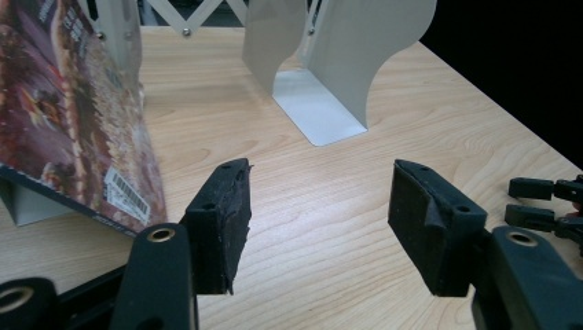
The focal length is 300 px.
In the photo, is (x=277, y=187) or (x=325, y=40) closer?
(x=277, y=187)

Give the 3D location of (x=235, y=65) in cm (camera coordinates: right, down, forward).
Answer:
(-7.3, -13.2, 39.1)

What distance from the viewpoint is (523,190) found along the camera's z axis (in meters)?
0.35

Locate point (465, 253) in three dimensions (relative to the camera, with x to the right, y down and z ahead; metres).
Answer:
(0.042, 0.021, 0.071)

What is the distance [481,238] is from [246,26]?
0.33 m

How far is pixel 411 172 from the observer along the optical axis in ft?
0.30

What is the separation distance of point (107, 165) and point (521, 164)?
1.612ft

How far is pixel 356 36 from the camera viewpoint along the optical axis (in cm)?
34.2

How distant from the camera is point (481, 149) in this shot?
1.351 ft

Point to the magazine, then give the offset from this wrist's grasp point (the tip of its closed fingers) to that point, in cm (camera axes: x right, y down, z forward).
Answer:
(68,117), offset (-13.5, -3.5, 5.3)

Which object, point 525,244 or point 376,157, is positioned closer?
point 525,244

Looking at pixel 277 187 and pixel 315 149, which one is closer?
pixel 277 187

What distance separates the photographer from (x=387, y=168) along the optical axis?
334 mm

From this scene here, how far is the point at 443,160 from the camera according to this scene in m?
0.37

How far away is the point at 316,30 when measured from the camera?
385 millimetres

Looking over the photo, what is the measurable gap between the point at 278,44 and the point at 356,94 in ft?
0.40

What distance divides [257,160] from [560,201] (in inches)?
15.27

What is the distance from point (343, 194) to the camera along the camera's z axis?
0.959 ft
